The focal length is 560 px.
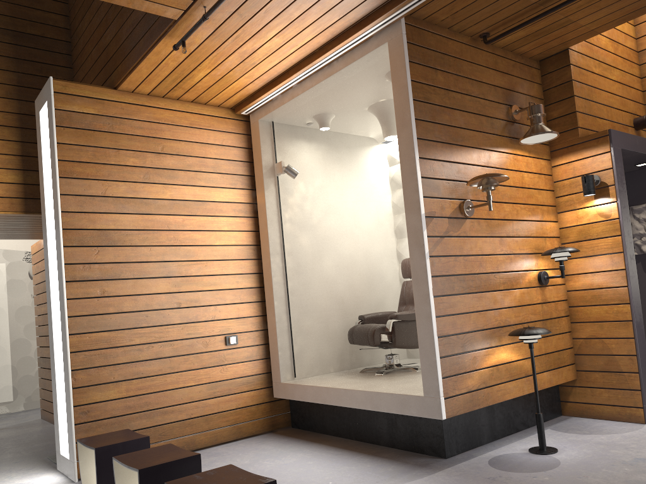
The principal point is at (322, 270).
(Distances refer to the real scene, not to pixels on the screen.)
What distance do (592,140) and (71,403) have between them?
4546mm

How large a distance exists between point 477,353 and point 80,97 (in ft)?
11.9

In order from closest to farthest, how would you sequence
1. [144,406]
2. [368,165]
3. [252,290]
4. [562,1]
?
[562,1] < [144,406] < [252,290] < [368,165]

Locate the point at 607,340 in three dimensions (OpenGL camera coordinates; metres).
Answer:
(2.28, -0.57, -4.48)

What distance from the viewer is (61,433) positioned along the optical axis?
4.42 meters

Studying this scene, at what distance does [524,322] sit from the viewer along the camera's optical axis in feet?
14.1

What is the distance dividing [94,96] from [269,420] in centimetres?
318

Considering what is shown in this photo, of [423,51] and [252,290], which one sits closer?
[423,51]

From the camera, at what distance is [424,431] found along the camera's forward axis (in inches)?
157

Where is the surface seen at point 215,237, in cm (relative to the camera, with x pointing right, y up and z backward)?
(-97, 29, -504)

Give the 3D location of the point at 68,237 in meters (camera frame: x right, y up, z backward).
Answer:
(-1.94, 0.25, -4.27)

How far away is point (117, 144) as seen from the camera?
4578 mm

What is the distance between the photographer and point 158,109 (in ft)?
15.9

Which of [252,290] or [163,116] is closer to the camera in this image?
[163,116]

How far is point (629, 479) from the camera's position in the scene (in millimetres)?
3139

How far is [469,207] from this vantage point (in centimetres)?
396

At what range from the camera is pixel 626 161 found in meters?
5.00

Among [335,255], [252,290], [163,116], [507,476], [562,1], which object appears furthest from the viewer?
[335,255]

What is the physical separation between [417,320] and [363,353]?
2.06 m

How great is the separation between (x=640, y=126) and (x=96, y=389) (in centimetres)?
532

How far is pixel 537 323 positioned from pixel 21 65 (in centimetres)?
519

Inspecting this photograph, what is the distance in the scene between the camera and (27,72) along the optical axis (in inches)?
209

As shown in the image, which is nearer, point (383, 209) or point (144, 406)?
point (144, 406)
